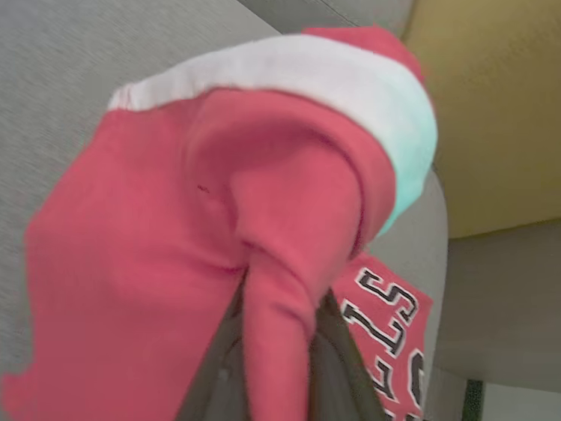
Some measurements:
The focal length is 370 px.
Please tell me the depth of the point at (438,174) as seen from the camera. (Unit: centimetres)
It's 48.8 centimetres away.
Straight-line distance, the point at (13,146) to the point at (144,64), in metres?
Estimated: 0.100 metres.
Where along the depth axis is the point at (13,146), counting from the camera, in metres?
Roughly 0.191 metres.
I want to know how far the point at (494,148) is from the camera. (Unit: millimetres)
425 millimetres.
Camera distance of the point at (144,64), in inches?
The point at (144,64) sits about 9.8 inches away.
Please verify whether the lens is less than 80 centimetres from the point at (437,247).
yes
